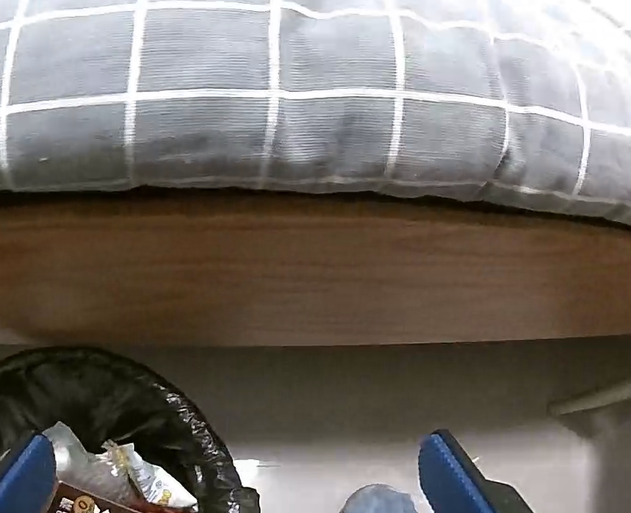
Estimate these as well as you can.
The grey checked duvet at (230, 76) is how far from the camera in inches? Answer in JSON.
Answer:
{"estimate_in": 5.8}
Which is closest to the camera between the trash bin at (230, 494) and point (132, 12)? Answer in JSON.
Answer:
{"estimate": "point (132, 12)"}
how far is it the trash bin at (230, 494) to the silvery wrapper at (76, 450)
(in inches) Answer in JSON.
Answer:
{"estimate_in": 8.0}
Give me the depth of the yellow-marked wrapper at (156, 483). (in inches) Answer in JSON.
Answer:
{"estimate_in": 14.8}
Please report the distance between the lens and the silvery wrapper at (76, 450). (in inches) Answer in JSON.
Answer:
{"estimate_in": 14.7}
